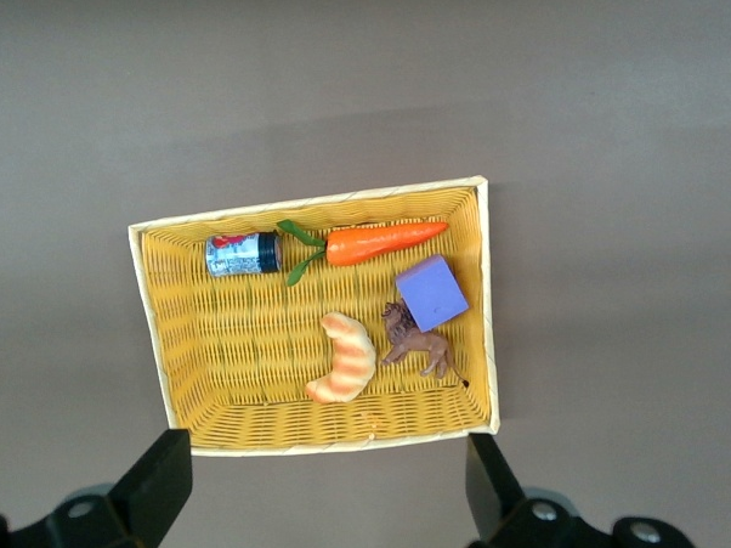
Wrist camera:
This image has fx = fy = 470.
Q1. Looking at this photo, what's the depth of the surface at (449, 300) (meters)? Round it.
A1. approx. 0.51 meters

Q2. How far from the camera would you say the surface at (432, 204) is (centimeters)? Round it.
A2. approx. 53 centimeters

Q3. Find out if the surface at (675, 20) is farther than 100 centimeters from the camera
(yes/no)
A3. no

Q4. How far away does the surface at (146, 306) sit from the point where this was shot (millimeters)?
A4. approx. 530 millimeters

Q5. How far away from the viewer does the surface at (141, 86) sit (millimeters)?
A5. approx. 550 millimeters

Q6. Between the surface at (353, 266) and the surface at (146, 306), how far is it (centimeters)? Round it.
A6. approx. 24 centimeters

